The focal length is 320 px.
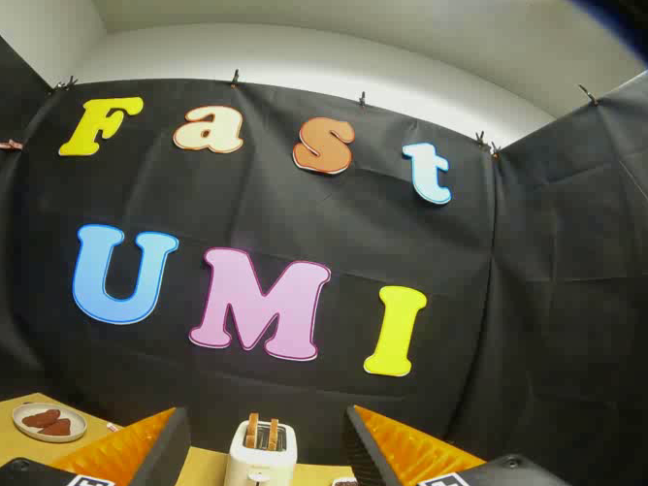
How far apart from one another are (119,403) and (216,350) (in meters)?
0.353

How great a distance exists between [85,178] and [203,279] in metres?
0.602

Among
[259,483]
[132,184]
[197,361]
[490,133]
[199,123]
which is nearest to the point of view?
[259,483]

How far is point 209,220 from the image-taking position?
33.00 inches

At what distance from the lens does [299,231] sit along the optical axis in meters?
0.871

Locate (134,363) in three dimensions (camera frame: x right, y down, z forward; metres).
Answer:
(-0.499, 0.360, 0.679)

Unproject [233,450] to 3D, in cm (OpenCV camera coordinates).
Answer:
(-14.0, 40.0, 41.1)

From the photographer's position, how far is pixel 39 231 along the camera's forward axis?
74.0cm

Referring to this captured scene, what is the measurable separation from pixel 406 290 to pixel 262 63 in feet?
3.938

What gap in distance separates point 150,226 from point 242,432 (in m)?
0.667

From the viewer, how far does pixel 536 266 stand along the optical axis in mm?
830

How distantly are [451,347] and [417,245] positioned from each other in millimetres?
360

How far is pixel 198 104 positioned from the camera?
0.989 meters

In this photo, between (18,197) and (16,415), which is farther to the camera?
(18,197)

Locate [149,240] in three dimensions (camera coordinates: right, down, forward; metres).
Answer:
(-0.478, -0.021, 0.790)

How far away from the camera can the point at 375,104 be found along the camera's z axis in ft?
3.834

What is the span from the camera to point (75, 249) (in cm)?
74.8

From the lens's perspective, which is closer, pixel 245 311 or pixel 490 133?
pixel 245 311

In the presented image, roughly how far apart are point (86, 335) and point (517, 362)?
1.261m

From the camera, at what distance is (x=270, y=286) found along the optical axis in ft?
2.645

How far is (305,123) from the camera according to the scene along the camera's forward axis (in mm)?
1017

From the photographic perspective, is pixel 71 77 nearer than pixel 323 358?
No

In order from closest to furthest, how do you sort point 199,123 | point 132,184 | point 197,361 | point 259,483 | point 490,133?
point 259,483, point 197,361, point 132,184, point 199,123, point 490,133
